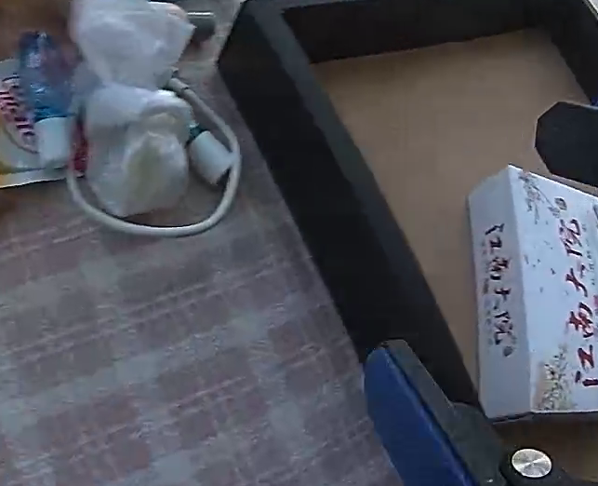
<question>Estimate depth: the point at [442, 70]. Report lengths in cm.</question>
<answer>33.9</answer>
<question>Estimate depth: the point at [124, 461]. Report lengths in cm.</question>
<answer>19.0</answer>
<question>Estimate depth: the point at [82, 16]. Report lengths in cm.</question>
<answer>19.4</answer>
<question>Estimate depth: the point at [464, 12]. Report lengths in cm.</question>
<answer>32.8</answer>
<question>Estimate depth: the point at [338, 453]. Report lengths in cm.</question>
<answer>22.7</answer>
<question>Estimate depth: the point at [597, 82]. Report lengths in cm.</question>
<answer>40.5</answer>
